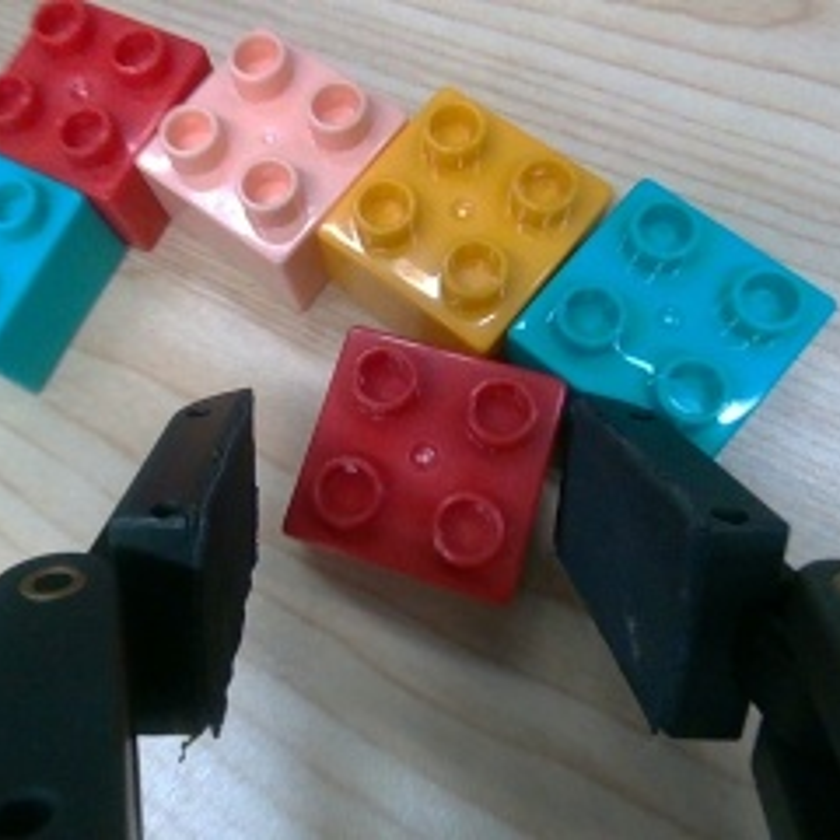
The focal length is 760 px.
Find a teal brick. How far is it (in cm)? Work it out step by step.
Position in the image: (670, 316)
Opposite edges: (569, 260), (771, 391)
Size in pixels = sqrt((771 - 569)^2 + (391 - 260)^2) = 241 px
True size ≈ 3.2 cm
Distance from the camera = focal length * true size / size in pixels = 760 * 3.2 / 241 = 10.1 cm
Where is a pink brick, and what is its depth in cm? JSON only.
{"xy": [274, 148], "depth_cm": 11.8}
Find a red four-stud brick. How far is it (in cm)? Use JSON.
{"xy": [425, 463], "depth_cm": 10.2}
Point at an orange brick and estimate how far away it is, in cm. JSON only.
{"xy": [467, 211], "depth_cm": 11.1}
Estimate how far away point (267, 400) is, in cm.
12.8
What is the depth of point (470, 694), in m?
0.112
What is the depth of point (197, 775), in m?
0.114
